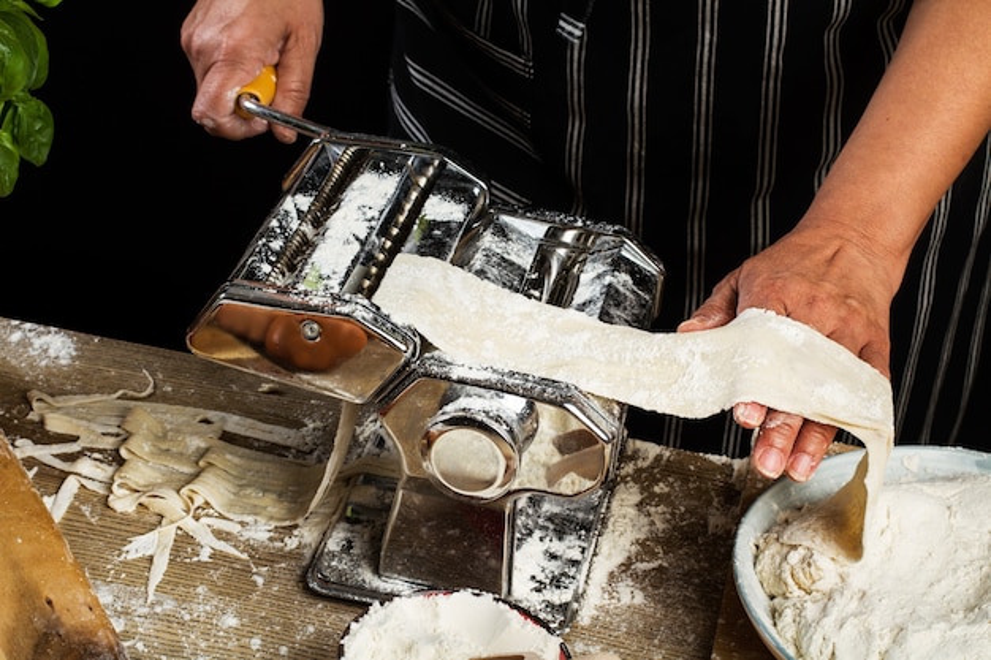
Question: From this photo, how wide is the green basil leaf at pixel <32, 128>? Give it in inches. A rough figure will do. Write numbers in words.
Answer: one inch

